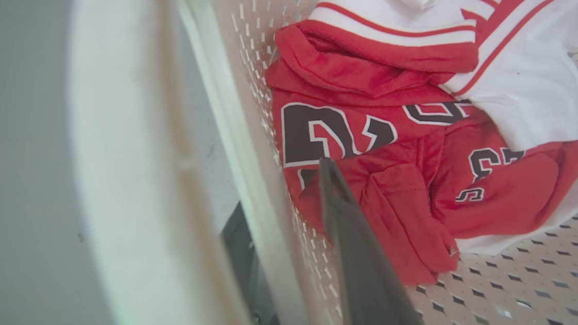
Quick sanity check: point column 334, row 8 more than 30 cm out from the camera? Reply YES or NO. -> NO
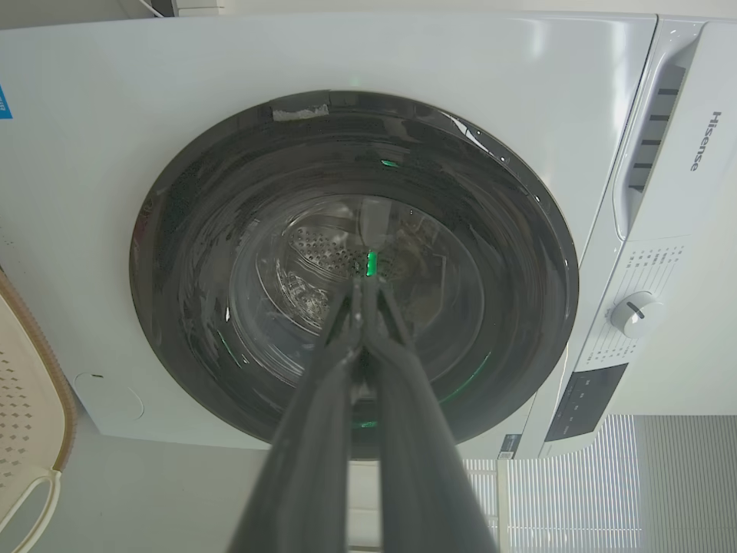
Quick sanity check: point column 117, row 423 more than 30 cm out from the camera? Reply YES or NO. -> YES
